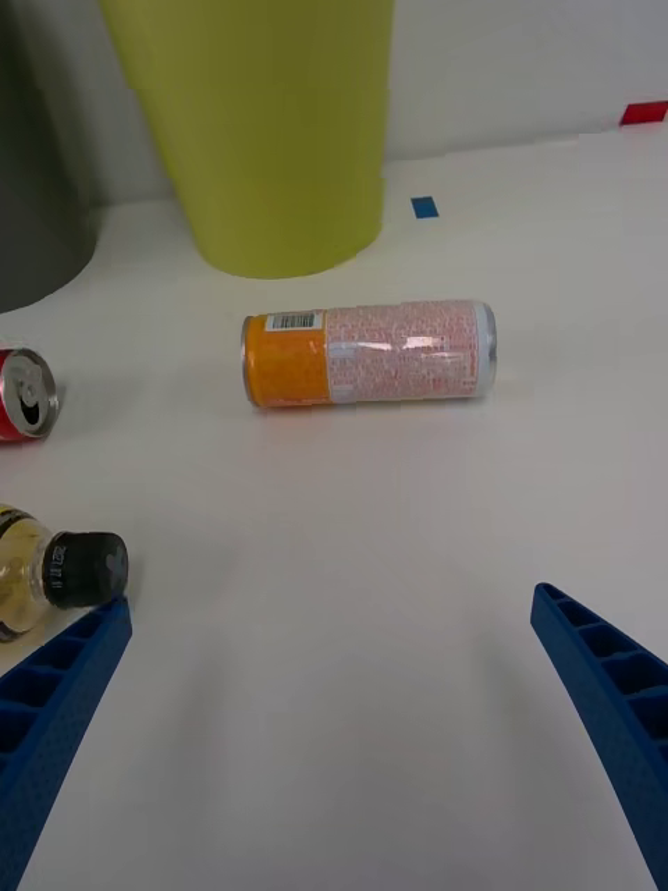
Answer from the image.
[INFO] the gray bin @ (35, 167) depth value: 15.7 inches
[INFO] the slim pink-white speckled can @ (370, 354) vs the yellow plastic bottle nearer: the yellow plastic bottle
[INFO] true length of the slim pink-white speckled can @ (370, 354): 5.2 inches
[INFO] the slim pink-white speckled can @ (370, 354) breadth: 2.0 inches
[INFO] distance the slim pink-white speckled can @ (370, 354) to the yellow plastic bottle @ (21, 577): 7.4 inches
